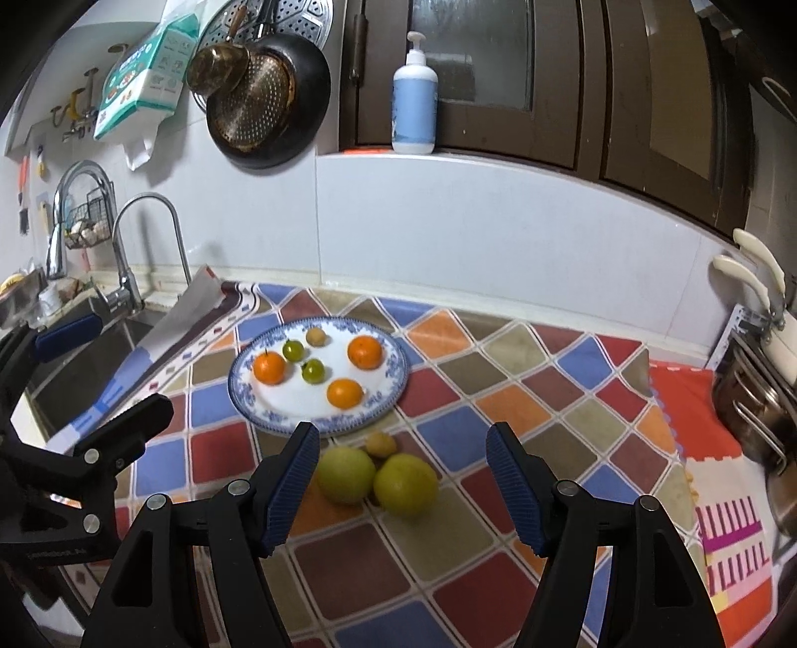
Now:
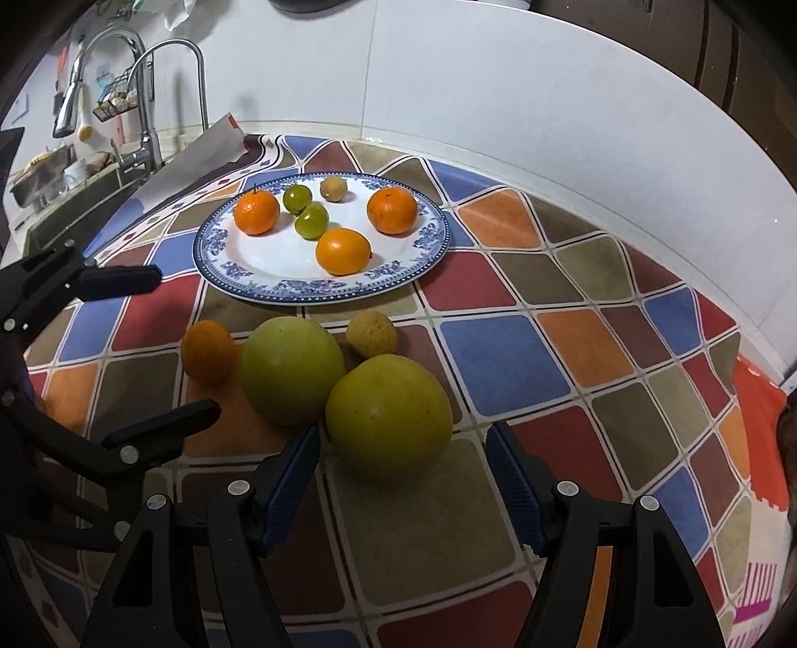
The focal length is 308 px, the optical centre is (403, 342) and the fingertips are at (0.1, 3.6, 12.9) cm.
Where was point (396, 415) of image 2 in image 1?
[411, 482]
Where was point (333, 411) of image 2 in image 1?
[378, 489]
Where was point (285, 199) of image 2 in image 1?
[285, 353]
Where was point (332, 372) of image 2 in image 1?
[370, 471]
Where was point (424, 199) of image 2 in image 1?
[382, 332]
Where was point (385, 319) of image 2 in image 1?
[386, 434]
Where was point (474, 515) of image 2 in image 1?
[464, 523]
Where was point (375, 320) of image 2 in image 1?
[382, 437]
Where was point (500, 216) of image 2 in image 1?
[438, 332]
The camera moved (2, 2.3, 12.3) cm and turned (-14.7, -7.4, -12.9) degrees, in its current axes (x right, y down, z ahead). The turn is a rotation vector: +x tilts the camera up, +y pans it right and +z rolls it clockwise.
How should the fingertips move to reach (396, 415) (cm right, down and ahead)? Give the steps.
In image 1: (411, 482)
Lens distortion: small
With the camera's turn undone = (411, 482) rotated by (14.7, 7.4, 12.9) degrees = (428, 399)
Disparity in x = 428 − 396 = 32 px
Pixels from centre = 428 − 403 = 25 px
Depth = (focal length × move right − pixels from centre × move ahead) ÷ disparity = (308 × 2 − 25 × 12.3) ÷ 32 = (616 − 307.5) ÷ 32 = 308.5 ÷ 32 = 9.6 cm
Right of the camera = (x − centre x) × depth ÷ focal length = (396 − 403) × 9.6 ÷ 308 = -0.2 cm
Down from the camera = (y − centre y) × depth ÷ focal length = (415 − 342) × 9.6 ÷ 308 = 2.3 cm
From the fingertips = (right, down, depth) − fingertips = (-0.2, 2.3, 9.6) − (0.1, 3.6, 12.9) = (-0.3, -1.3, -3.3) cm
Would the fingertips close on that exact spot? no
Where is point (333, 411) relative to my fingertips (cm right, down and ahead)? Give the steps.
In image 1: (378, 489)
Lens distortion: too large to triangulate
Depth by eye ≈ 11.1 cm
Right of the camera = (x − centre x) × depth ÷ focal length = (333 − 403) × 11.1 ÷ 308 = -2.5 cm
Down from the camera = (y − centre y) × depth ÷ focal length = (411 − 342) × 11.1 ÷ 308 = 2.5 cm
From the fingertips = (right, down, depth) − fingertips = (-2.5, 2.5, 11.1) − (0.1, 3.6, 12.9) = (-2.6, -1.1, -1.8) cm
Would the fingertips close on that exact spot? maybe
